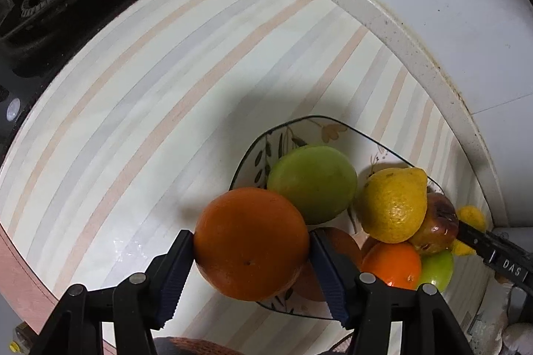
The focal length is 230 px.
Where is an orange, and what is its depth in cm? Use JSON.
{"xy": [252, 236], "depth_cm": 9.6}
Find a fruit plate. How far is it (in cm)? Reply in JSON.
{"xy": [369, 157], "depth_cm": 18.4}
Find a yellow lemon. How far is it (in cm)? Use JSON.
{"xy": [391, 205], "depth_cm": 13.9}
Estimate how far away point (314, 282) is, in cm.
13.7
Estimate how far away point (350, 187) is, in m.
0.136
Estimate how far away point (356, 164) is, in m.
0.188
